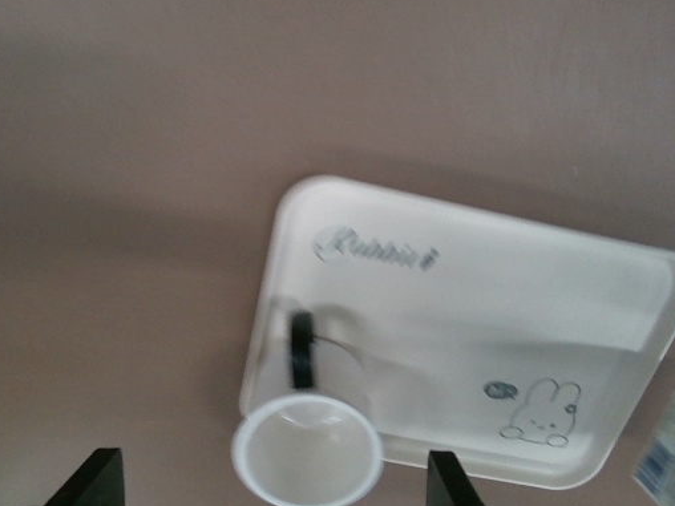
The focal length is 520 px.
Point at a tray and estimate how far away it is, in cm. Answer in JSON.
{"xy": [508, 337], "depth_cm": 39.6}
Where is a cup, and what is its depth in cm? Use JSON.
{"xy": [327, 440], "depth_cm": 42.2}
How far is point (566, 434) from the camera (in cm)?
43.0
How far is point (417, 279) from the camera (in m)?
0.378
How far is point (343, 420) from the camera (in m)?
0.421
